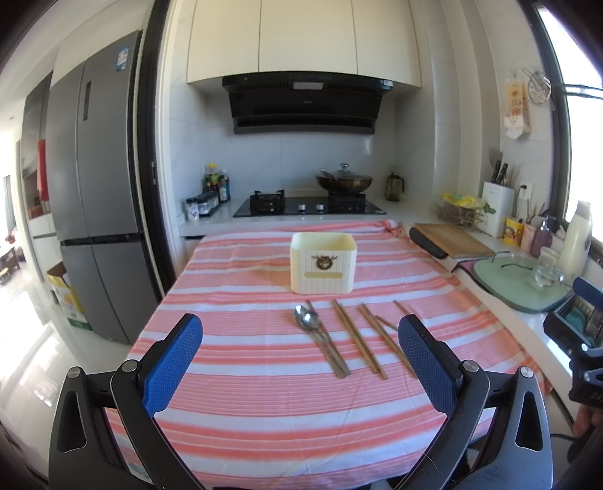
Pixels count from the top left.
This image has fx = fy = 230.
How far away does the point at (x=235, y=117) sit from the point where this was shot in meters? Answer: 1.181 meters
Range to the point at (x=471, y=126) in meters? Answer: 0.831 meters
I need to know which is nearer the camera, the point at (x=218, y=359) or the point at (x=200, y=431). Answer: the point at (x=200, y=431)
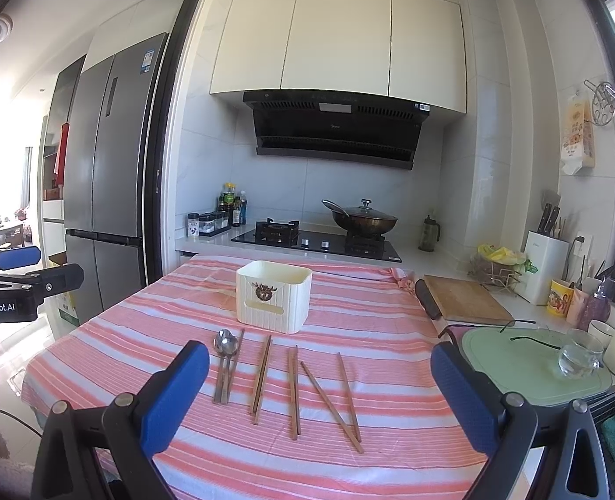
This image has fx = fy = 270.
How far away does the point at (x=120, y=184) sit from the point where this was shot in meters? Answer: 1.057 meters
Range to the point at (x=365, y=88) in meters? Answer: 1.038 meters
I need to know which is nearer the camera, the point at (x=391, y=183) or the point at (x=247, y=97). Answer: the point at (x=247, y=97)
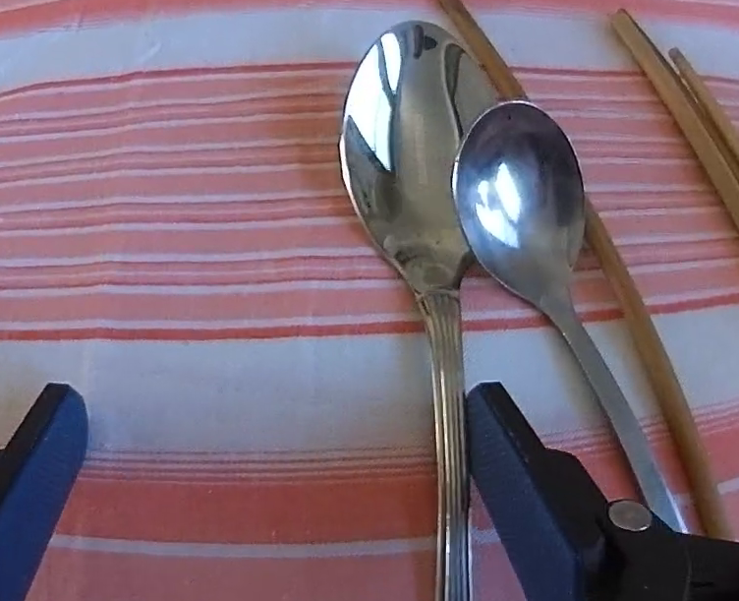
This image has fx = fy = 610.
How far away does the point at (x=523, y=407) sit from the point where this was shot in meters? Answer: 0.126 meters
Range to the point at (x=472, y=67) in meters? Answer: 0.139 meters
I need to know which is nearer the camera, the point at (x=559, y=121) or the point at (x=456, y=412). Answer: the point at (x=456, y=412)
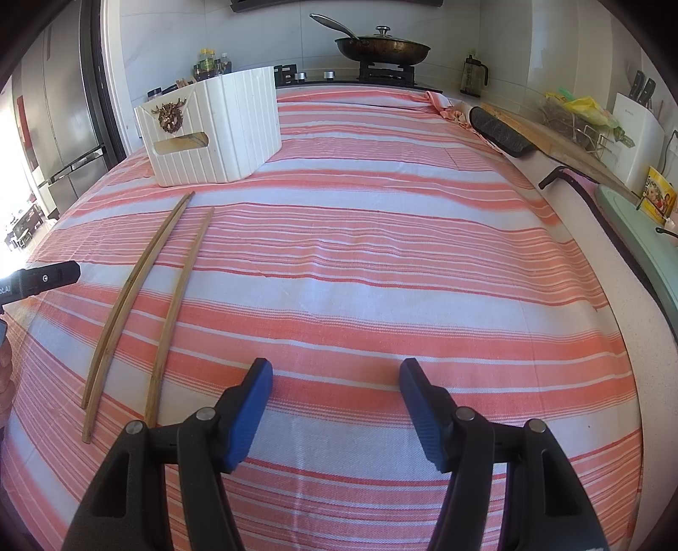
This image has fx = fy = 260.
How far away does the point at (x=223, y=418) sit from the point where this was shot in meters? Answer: 0.071 meters
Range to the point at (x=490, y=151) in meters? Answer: 0.324 meters
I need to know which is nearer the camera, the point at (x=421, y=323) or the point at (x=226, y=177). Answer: the point at (x=421, y=323)
